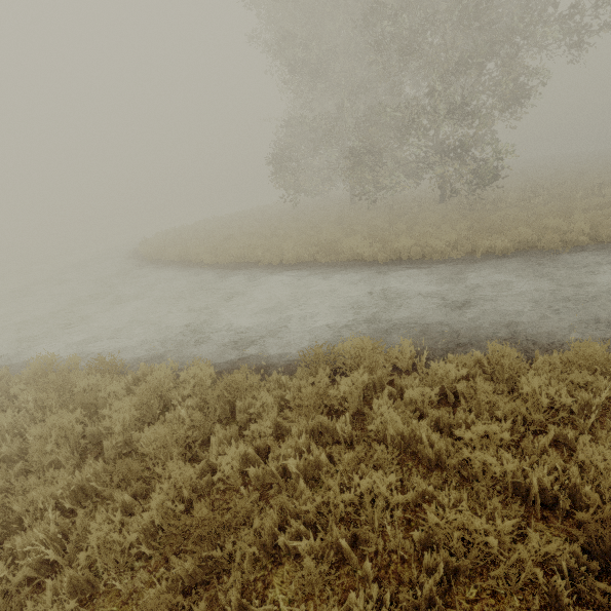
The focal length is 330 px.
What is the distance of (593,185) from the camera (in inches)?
644

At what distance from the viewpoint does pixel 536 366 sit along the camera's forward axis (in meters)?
4.70

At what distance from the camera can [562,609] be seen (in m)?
2.45

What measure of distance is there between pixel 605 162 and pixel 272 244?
93.5 ft

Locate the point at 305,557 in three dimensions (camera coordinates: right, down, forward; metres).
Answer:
(0.00, 2.23, 2.92)

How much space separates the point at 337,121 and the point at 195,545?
1901 cm

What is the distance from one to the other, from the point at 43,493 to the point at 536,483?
5.13m

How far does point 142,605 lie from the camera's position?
2907 millimetres

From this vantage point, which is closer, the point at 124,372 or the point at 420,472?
the point at 420,472

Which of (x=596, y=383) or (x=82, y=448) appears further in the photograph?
(x=82, y=448)

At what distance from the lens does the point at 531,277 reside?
8.64 metres

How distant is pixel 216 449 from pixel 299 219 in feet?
61.5

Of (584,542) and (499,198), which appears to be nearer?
(584,542)

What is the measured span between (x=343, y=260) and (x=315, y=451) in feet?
31.2

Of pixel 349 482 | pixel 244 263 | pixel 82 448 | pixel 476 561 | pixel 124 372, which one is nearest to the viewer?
pixel 476 561

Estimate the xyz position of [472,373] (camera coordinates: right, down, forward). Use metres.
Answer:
(2.55, 1.03, 4.99)

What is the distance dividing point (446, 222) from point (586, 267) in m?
6.32

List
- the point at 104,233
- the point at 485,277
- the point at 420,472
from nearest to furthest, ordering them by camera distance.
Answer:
the point at 420,472 < the point at 485,277 < the point at 104,233

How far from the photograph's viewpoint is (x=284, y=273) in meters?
12.3

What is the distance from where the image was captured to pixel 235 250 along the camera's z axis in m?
14.9

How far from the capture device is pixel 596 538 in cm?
291

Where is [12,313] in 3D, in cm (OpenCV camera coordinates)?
(-1174, 32, 1328)

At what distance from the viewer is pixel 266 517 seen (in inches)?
133
